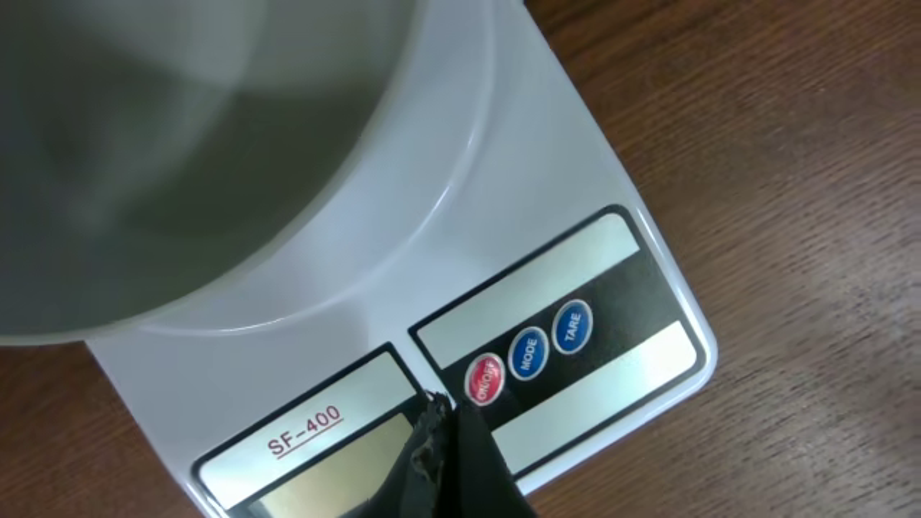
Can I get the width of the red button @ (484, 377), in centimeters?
roughly 1.1cm
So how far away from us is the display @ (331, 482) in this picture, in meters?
roughly 0.133m
